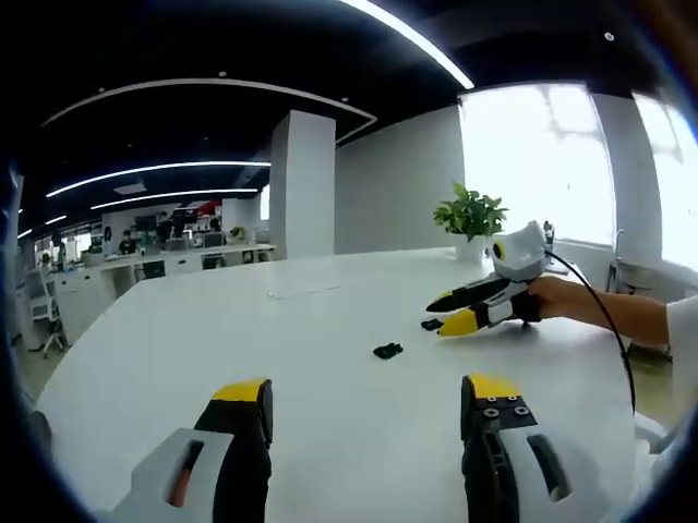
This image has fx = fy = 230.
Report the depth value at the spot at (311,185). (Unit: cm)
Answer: Close to 308.2 centimetres.
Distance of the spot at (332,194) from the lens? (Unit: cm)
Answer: It's roughly 332.4 centimetres from the lens.
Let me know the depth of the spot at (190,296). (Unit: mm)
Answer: The depth is 429 millimetres.
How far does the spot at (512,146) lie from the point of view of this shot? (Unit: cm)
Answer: That's 182.5 centimetres.
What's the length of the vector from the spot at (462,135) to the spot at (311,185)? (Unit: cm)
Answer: Roughly 214.7 centimetres.
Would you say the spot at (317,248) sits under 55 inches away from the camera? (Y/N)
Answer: N
